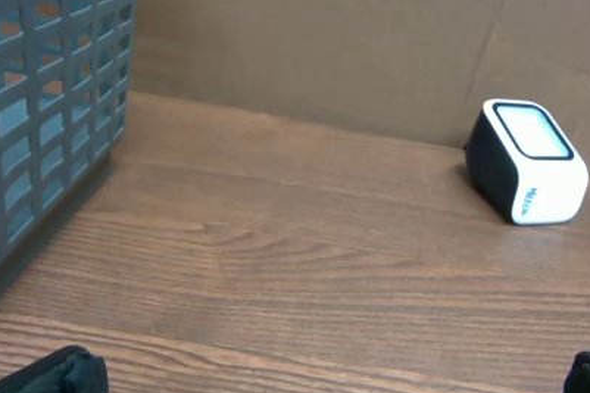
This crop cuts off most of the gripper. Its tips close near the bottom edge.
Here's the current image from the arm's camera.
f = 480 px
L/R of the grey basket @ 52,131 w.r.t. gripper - left
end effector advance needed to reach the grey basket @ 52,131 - 22 centimeters
